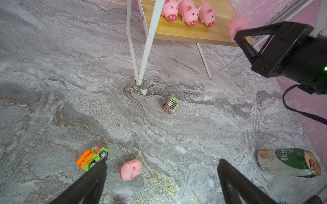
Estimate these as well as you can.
- Quick one: depth of the orange-green truck at [93, 158]? (Unit: millimeters) Format: JSON
- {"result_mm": 216}
- Need depth of the brown-green truck at [170, 105] from the camera. (Unit: millimeters) Format: JSON
- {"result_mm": 299}
- Say the depth of the surface at [247, 87]. (Unit: millimeters) Format: JSON
- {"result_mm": 502}
- Let me know the depth of the surface at [111, 96]. (Unit: millimeters) Format: JSON
- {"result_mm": 293}
- What's the depth of the surface at [101, 168] in this frame? (Unit: millimeters) Format: JSON
- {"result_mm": 88}
